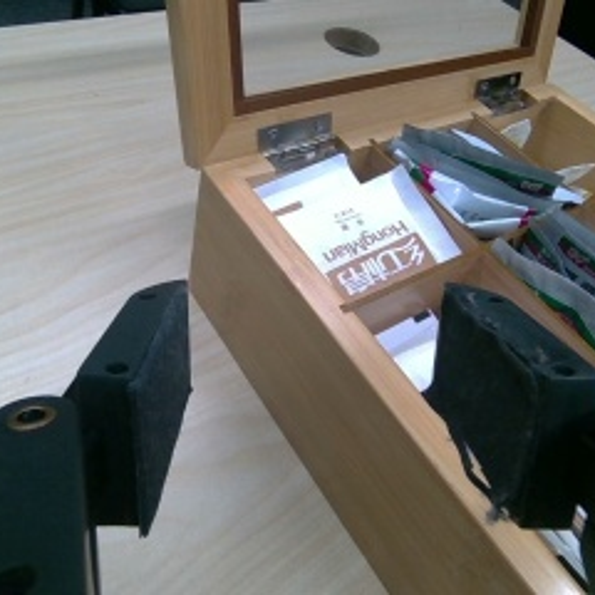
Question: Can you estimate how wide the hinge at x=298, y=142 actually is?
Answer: approximately 1.8 cm

